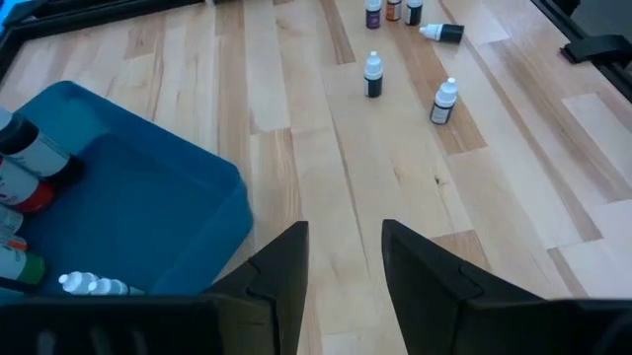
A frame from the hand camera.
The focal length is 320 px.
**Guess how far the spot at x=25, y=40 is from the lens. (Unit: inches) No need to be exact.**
around 20 inches

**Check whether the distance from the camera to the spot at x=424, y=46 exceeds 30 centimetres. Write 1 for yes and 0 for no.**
1

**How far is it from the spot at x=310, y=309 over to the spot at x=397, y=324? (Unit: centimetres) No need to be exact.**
around 6 centimetres

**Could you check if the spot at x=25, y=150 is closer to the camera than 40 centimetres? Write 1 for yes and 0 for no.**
1

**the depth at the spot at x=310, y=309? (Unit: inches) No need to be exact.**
around 9 inches

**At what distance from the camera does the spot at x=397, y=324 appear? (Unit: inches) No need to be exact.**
around 9 inches

